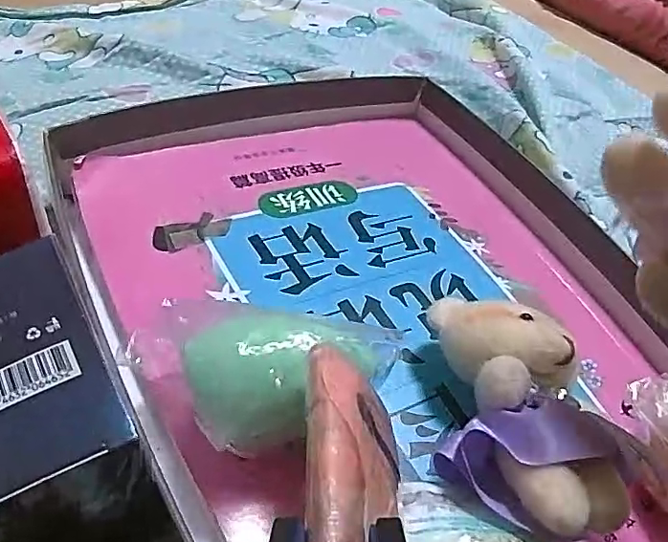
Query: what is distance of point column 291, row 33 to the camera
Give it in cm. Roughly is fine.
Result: approx. 45 centimeters
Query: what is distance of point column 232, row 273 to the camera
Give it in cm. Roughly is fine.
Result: approx. 24 centimeters
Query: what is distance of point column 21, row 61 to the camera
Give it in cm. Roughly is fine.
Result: approx. 38 centimeters
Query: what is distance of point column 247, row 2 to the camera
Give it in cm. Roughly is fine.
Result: approx. 49 centimeters
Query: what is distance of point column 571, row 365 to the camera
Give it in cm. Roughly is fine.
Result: approx. 19 centimeters
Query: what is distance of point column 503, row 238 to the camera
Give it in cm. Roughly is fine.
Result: approx. 29 centimeters
